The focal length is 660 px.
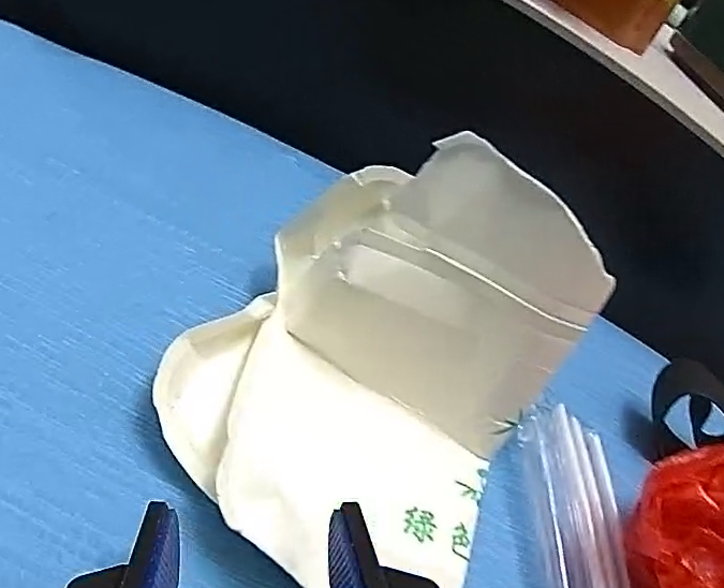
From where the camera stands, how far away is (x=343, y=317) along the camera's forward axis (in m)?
0.186

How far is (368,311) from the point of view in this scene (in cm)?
18.5

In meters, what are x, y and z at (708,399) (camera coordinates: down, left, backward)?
(0.038, -0.139, -0.235)

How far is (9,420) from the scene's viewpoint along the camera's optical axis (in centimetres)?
13.6

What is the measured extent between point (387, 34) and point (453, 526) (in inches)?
7.10

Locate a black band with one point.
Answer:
(697, 401)

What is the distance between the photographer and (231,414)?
16.1 centimetres

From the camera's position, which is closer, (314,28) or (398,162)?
(314,28)

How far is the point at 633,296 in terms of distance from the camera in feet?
0.951

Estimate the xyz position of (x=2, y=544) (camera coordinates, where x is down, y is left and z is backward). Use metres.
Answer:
(0.052, 0.075, -0.117)

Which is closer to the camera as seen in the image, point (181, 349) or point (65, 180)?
point (181, 349)

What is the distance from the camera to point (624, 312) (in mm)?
296

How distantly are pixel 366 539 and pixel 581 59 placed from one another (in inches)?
8.07

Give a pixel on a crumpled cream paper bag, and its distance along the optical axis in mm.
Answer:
(364, 387), 193 mm

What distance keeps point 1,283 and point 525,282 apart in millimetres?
143

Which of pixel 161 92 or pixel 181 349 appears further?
pixel 161 92

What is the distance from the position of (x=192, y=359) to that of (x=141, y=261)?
42 millimetres

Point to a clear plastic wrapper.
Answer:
(578, 535)

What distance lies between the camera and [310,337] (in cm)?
19.0

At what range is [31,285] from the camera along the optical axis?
0.164 meters
